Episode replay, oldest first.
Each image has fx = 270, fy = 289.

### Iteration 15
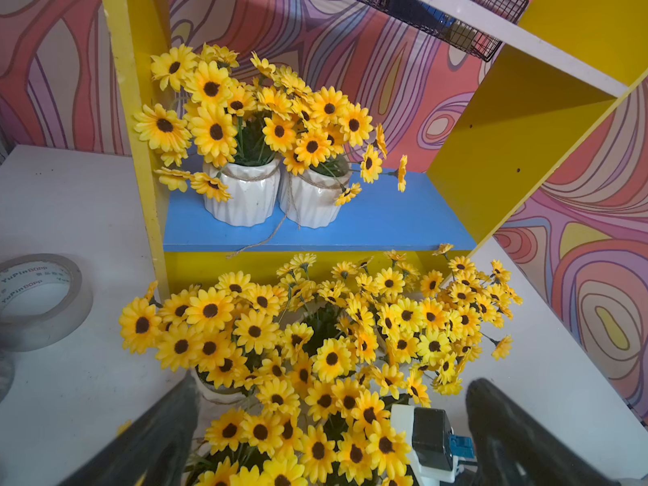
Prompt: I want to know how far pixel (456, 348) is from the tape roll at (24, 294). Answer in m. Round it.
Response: roughly 0.56 m

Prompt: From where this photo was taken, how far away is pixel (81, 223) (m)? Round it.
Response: Depth: 0.44 m.


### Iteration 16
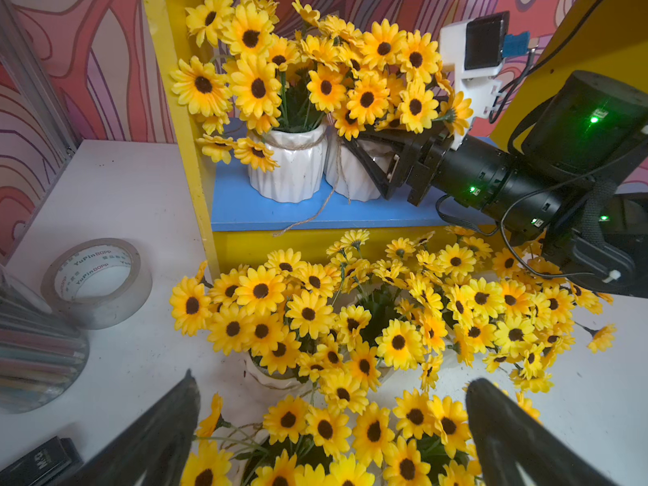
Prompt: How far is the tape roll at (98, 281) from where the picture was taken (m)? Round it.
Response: Its depth is about 0.37 m.

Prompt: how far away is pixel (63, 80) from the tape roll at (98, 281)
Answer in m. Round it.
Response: About 0.37 m.

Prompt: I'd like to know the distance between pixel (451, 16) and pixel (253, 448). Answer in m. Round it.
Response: Straight line: 0.73 m.

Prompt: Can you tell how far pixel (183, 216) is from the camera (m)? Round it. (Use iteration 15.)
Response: About 0.32 m from the camera.

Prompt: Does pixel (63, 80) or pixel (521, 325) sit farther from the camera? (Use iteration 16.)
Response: My answer is pixel (63, 80).


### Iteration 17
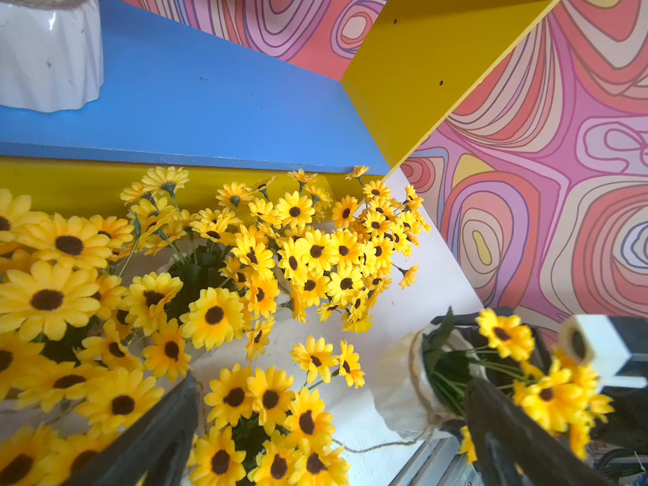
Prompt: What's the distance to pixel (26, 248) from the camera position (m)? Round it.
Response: Roughly 0.14 m.

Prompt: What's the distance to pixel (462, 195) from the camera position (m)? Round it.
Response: Looks like 0.76 m.

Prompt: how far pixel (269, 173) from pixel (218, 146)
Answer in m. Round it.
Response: Approximately 0.07 m.

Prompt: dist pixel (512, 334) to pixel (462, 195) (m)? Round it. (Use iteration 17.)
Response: Looks like 0.65 m.

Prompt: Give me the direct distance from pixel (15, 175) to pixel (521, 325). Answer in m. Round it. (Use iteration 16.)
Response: About 0.73 m.

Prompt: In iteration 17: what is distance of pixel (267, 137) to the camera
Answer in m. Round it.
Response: It's roughly 0.31 m from the lens.

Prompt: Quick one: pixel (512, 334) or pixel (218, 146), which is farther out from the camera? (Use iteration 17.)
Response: Pixel (218, 146) is the farther one.

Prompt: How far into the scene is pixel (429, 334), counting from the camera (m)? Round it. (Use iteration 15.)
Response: Close to 0.32 m.

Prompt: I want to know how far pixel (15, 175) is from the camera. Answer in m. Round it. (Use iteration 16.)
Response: It's about 0.44 m away.

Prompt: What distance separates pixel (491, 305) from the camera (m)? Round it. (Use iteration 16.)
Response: 0.26 m or so.

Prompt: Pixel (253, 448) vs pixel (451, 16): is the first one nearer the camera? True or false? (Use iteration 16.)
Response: true

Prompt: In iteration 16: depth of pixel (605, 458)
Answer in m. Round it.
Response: The camera is 0.34 m from pixel (605, 458).

